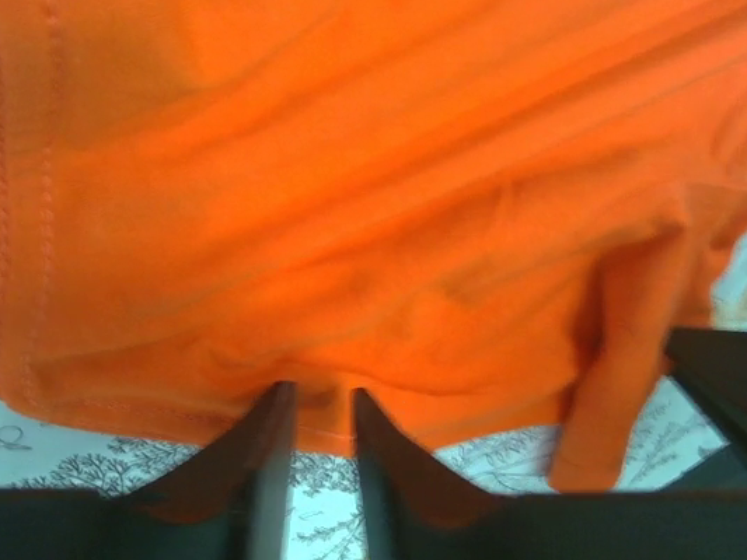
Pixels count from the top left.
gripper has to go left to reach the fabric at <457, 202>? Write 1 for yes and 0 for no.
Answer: 0
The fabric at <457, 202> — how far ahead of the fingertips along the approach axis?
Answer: 3.9 cm
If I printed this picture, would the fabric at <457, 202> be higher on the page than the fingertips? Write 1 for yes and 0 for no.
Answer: 1
